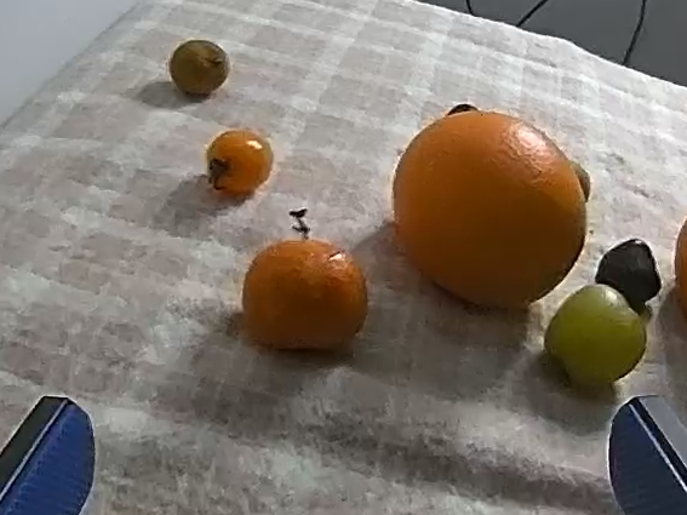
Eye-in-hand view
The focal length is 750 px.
If a curtain were drawn across the photo starting from the right edge, would the large orange near (491, 213) be hidden before the centre is?
Answer:
yes
Which way must the camera pan, left or right, for the large orange near (491, 213) to arrive at the middle of the frame?
Answer:
right
